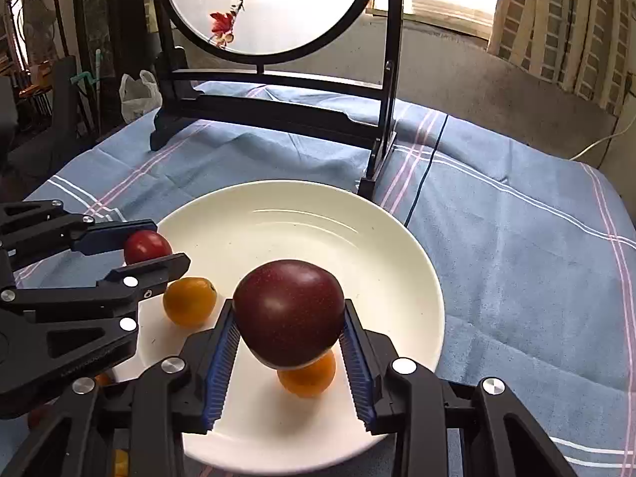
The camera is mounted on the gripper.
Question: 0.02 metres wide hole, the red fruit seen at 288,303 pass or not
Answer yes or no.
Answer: no

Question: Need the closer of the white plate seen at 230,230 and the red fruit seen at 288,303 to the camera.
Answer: the red fruit

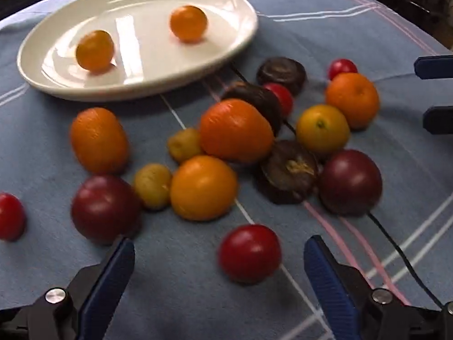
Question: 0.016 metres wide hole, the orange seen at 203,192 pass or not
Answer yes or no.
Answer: no

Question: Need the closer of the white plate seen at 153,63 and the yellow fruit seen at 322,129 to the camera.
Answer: the yellow fruit

